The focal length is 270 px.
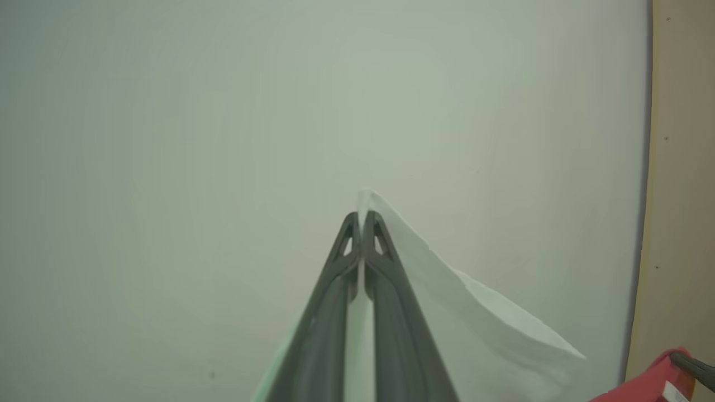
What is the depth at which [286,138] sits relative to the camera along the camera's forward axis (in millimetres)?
385

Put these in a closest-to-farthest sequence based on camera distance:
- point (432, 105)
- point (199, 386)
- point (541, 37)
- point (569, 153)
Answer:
1. point (199, 386)
2. point (432, 105)
3. point (541, 37)
4. point (569, 153)

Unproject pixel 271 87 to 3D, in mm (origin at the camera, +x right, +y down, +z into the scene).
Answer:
(-119, -173, 368)

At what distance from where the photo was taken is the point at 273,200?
395 mm

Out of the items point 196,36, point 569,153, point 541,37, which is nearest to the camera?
point 196,36

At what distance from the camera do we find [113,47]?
30.9 cm

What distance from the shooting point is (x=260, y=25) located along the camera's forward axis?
0.358m

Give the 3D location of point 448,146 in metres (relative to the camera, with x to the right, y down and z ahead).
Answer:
(0.171, -0.126, 0.510)

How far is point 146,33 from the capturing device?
12.49 inches

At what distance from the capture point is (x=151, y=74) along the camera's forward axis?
0.323 meters

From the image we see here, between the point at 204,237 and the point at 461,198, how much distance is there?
0.472m

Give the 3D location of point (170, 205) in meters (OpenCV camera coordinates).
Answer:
(-0.244, -0.009, 0.344)

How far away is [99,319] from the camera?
320mm

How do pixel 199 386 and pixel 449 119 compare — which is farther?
pixel 449 119

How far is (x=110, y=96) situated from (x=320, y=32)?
0.930ft

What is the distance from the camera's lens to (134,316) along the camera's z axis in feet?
1.105

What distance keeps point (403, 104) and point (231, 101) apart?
10.25 inches

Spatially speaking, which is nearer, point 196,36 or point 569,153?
point 196,36

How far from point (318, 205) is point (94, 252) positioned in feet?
0.953

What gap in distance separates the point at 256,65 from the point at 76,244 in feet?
1.042

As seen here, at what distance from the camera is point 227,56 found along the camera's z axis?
0.348 meters

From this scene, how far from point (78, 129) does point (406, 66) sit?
1.495 ft

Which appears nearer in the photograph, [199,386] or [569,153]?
[199,386]
